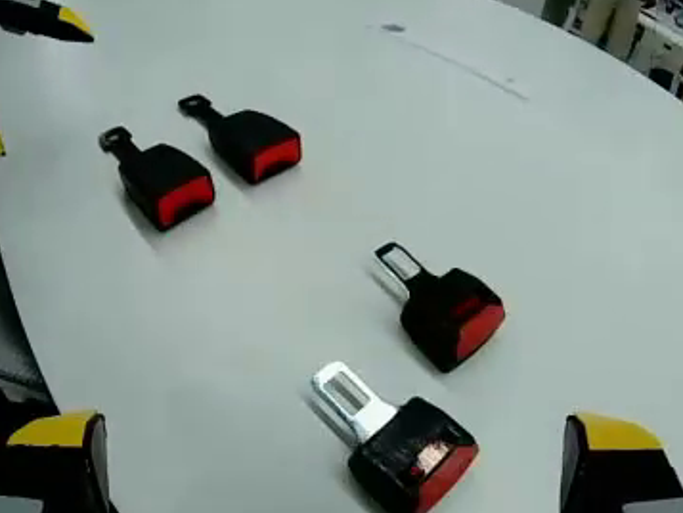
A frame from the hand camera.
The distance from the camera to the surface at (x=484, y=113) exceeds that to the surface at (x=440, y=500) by 28.2 cm.
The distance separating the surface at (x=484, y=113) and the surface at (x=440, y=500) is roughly 43.0 cm.
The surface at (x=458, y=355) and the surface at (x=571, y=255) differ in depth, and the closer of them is the surface at (x=458, y=355).
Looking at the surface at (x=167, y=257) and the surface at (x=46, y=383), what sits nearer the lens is the surface at (x=46, y=383).
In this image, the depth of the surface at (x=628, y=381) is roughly 23.3 cm.
